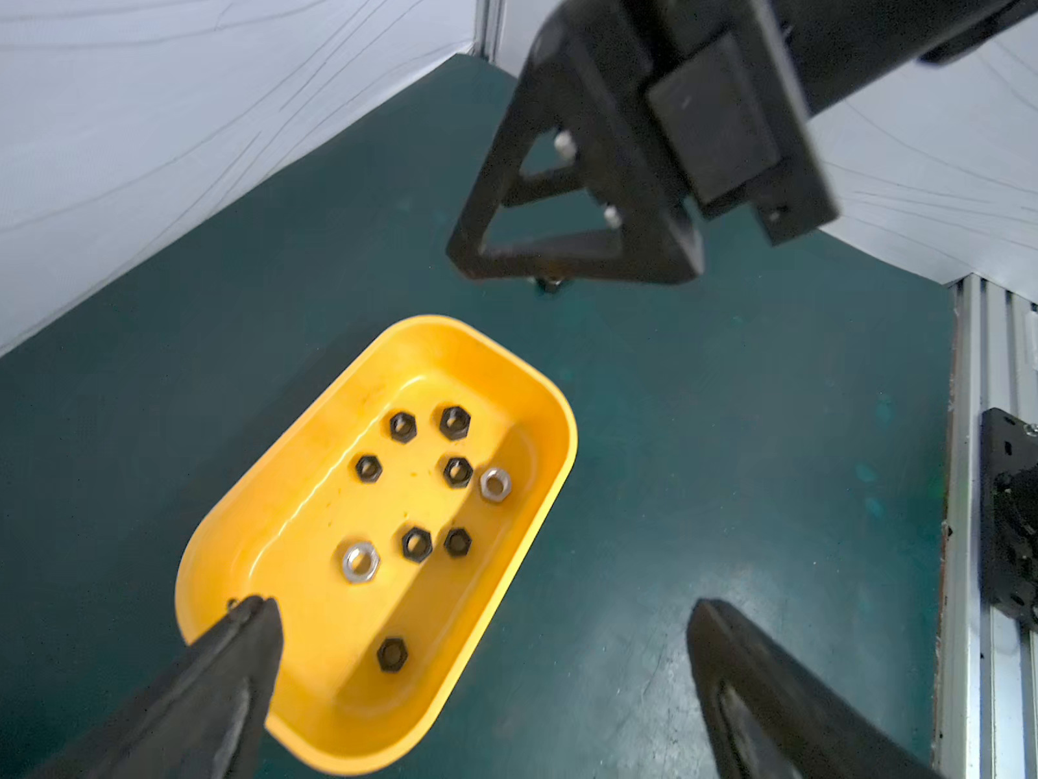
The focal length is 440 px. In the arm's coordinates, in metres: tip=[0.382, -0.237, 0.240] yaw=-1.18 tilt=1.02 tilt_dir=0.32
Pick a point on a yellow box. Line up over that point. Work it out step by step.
Yellow box: at (351, 715)
Going straight down, the gripper lands at: (446, 647)
Gap right in the image ≈ -0.053 m
Gap up in the image ≈ -0.032 m
Image right, in the arm's axes = (cos(yaw), sin(yaw)) = (cos(-1.18), sin(-1.18)) = (0.381, -0.925)
Image up, in the arm's axes = (-sin(yaw), cos(yaw)) = (0.925, 0.381)
Move = gap right × image right + gap up × image up = -0.053 × (0.381, -0.925) + (-0.032) × (0.925, 0.381) = (-0.050, 0.037) m
Target = tip + move = (0.382, -0.237) + (-0.050, 0.037) = (0.332, -0.200) m
Distance to move = √((-0.050)² + 0.037²) = 0.062 m
Lined up to begin with (within 0.02 m)? 0.062 ≥ 0.02, so no
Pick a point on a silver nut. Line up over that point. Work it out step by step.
Silver nut: at (494, 482)
Going straight down, the gripper lands at: (446, 647)
Gap right in the image ≈ 0.034 m
Gap up in the image ≈ 0.105 m
Image right, in the arm's axes = (cos(yaw), sin(yaw)) = (cos(-1.18), sin(-1.18)) = (0.381, -0.925)
Image up, in the arm's axes = (-sin(yaw), cos(yaw)) = (0.925, 0.381)
Move = gap right × image right + gap up × image up = 0.034 × (0.381, -0.925) + 0.105 × (0.925, 0.381) = (0.110, 0.009) m
Target = tip + move = (0.382, -0.237) + (0.110, 0.009) = (0.492, -0.228) m
Distance to move = √(0.110² + 0.009²) = 0.110 m
Lined up to begin with (within 0.02 m)? 0.110 ≥ 0.02, so no
